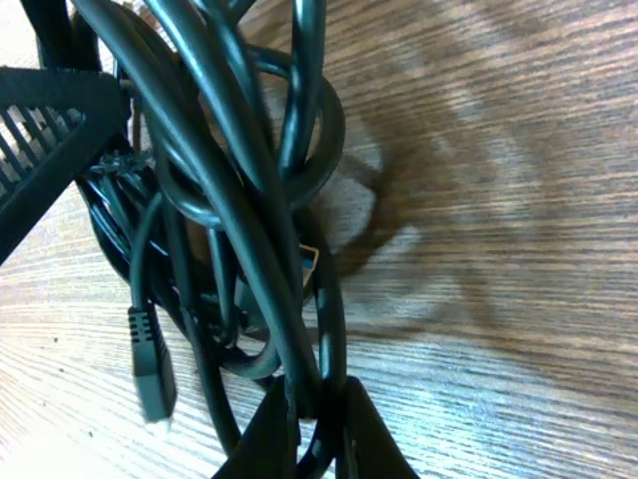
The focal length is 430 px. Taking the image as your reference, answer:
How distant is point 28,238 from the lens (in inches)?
10.73

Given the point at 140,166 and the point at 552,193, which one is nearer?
the point at 552,193

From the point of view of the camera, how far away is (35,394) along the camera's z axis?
29.7 centimetres

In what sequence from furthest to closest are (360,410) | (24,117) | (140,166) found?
1. (140,166)
2. (24,117)
3. (360,410)

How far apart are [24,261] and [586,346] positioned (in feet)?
1.03

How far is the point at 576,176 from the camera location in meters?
0.09

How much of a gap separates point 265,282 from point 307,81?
4.0 centimetres

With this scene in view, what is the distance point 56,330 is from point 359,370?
21.9 cm

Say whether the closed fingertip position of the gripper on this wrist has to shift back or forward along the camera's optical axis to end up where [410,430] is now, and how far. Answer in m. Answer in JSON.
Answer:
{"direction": "forward", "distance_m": 0.025}

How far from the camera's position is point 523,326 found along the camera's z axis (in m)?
0.10

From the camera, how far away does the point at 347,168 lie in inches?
4.83

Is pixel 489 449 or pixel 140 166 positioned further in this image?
pixel 140 166

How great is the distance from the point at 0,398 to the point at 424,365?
1.246 feet

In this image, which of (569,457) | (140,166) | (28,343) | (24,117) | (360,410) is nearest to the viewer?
(360,410)

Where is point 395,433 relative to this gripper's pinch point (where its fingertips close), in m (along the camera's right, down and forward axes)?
(0.022, 0.021, 0.028)

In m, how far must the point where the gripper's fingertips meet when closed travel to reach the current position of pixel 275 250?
0.04

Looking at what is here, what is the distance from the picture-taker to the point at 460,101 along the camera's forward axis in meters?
0.10

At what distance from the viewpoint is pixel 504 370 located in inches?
4.03

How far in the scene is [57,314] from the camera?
0.26 m

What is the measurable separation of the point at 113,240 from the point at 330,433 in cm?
12.4

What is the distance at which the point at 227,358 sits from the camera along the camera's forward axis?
0.448 feet

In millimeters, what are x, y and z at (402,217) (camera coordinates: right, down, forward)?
(22, -6, 114)

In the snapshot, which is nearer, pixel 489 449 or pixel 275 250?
pixel 275 250

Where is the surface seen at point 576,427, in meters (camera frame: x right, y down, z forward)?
(0.057, 0.042, 0.095)

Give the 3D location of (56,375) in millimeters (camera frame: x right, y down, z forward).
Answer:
(-165, 86, 270)

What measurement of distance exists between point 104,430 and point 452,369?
21.2 centimetres

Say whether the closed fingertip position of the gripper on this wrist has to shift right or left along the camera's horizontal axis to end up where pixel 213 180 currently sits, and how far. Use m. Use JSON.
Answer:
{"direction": "left", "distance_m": 0.017}
